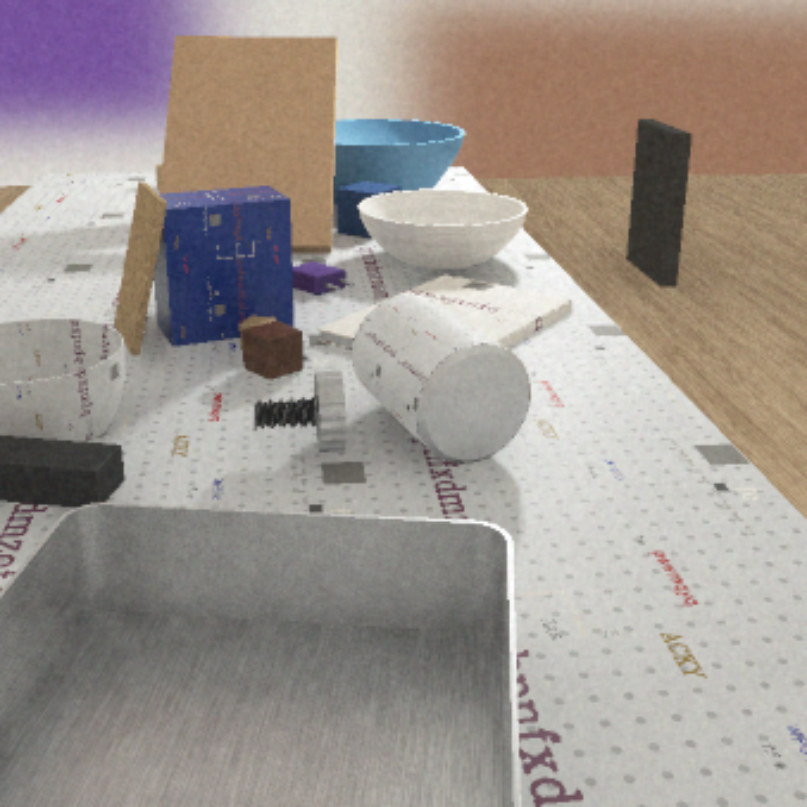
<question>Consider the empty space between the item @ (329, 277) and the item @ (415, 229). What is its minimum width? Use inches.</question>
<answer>2.4</answer>
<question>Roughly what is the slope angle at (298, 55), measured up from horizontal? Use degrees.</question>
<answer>50</answer>
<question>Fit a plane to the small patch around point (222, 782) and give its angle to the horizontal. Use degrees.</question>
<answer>0</answer>
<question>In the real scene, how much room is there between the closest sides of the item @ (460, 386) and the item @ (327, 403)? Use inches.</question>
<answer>0.8</answer>
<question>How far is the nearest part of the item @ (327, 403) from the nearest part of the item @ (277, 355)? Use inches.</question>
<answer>3.6</answer>
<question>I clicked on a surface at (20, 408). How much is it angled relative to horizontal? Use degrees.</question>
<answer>85</answer>
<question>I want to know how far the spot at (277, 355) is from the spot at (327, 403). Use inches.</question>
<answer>5.5</answer>
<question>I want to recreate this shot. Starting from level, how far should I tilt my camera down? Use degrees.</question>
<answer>23</answer>
